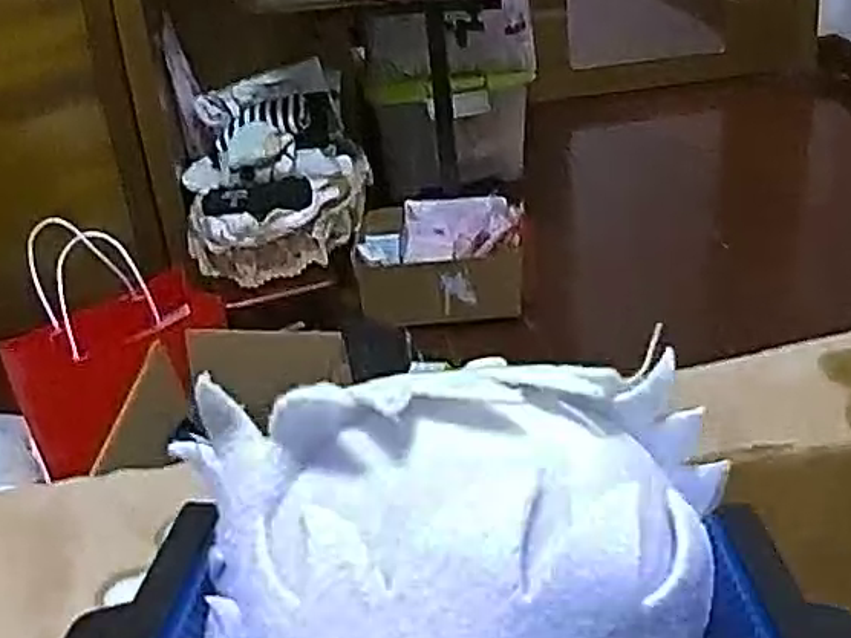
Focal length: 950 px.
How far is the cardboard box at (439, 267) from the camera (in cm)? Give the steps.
Real size ~ 23.9 cm
Edges: (354, 267), (524, 267)
Apparent size = 524 - 354 = 170 px
Depth = focal length * real size / apparent size = 950 * 23.9 / 170 = 133.6 cm
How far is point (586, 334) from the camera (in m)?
1.382
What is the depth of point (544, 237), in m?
1.632
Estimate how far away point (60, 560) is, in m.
0.442
